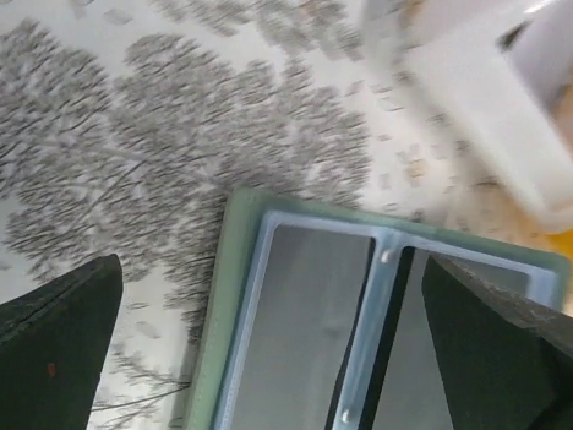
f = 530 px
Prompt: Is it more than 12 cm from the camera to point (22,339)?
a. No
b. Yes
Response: a. No

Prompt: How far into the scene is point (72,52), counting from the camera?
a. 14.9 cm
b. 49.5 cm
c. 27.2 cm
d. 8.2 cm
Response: a. 14.9 cm

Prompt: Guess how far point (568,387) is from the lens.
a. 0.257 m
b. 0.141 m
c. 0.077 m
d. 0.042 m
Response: c. 0.077 m

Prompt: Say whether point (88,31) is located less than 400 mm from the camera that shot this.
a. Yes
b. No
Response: a. Yes

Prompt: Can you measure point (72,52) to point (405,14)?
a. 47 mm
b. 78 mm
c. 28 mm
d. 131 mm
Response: d. 131 mm

